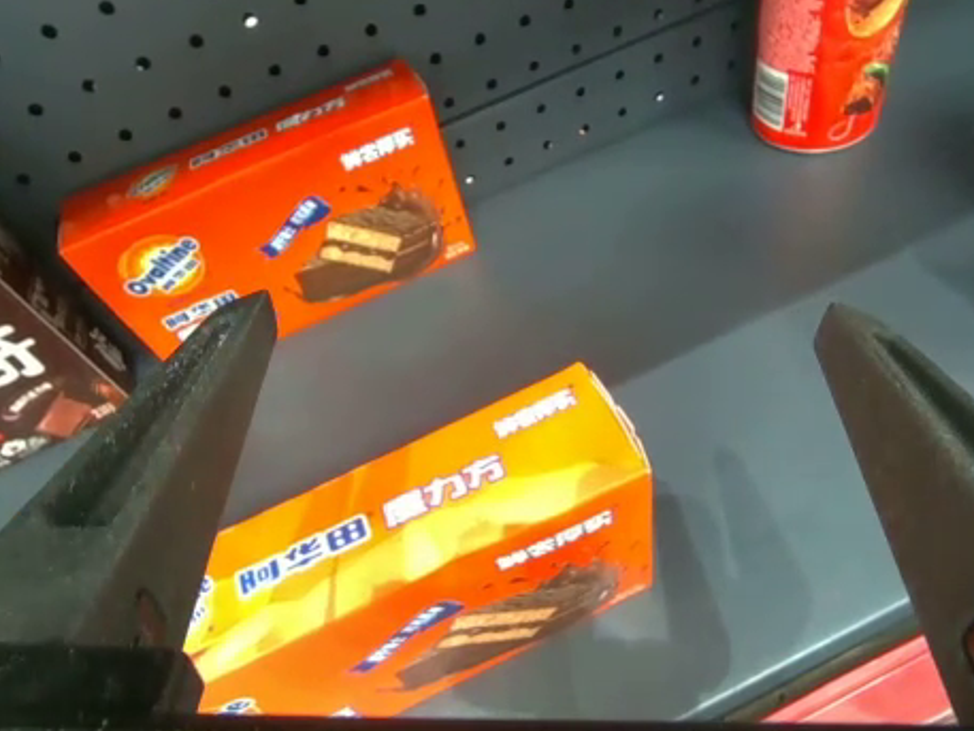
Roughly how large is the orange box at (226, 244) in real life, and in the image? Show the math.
True size ≈ 17.4 cm
Endpoints: (102, 297), (444, 153)
Apparent size = √((444 - 102)² + (297 - 153)²) = 371 px
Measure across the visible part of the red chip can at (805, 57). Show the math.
True size ≈ 6.4 cm
Endpoints: (756, 54), (890, 64)
Apparent size = √((890 - 756)² + (64 - 54)²) = 134 px
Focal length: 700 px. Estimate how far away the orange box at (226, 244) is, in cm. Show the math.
Distance = focal length · true size / apparent size = 700 · 17.4 / 371 = 32.8 cm
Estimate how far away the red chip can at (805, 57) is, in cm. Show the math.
Distance = focal length · true size / apparent size = 700 · 6.4 / 134 = 33.4 cm
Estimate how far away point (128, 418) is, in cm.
8.6
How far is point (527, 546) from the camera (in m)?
0.187
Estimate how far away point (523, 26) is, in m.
0.356
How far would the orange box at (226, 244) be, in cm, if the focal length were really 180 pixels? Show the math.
Distance = focal length · true size / apparent size = 180 · 17.4 / 371 = 8.4 cm
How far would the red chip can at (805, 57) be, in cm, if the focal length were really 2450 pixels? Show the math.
Distance = focal length · true size / apparent size = 2450 · 6.4 / 134 = 117.0 cm
